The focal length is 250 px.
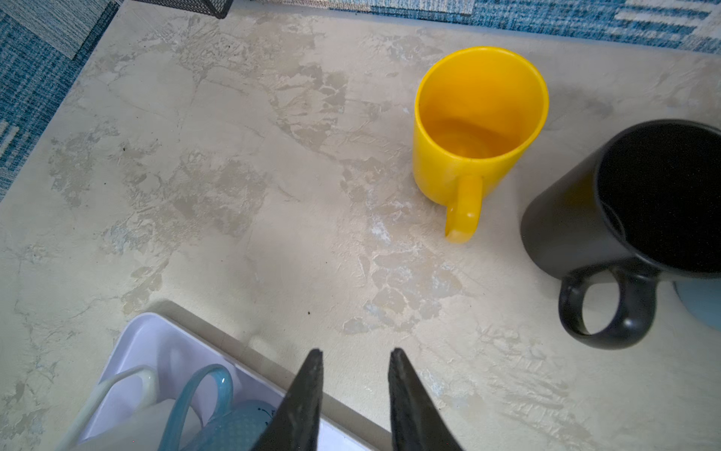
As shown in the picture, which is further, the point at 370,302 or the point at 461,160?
the point at 370,302

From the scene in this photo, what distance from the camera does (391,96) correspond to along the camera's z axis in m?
0.296

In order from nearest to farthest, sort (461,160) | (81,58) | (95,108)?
(461,160)
(95,108)
(81,58)

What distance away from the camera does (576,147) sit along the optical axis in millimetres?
242

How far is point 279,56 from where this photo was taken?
0.347 metres

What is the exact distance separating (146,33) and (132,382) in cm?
49.0

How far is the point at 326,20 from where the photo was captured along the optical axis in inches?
13.66

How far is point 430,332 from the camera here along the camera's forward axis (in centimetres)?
22.9

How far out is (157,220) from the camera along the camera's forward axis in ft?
1.053

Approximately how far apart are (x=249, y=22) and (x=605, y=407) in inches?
22.38

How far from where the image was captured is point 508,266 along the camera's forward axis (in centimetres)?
22.9

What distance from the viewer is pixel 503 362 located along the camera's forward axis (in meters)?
0.212

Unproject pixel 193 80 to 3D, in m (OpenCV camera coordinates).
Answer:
(-0.238, -0.194, 0.370)

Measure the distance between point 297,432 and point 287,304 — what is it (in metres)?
0.215

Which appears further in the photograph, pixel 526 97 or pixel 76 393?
pixel 76 393

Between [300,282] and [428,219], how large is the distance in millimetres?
143

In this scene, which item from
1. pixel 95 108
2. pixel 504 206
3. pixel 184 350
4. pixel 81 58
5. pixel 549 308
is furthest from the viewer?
pixel 81 58

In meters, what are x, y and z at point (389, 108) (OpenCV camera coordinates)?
(0.039, -0.123, 0.292)

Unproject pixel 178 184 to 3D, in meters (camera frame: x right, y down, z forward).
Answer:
(-0.230, -0.047, 0.328)

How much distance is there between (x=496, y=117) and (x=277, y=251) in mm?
241

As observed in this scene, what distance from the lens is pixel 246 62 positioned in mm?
357

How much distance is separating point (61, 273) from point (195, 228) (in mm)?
202

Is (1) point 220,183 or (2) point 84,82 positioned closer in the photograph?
(1) point 220,183
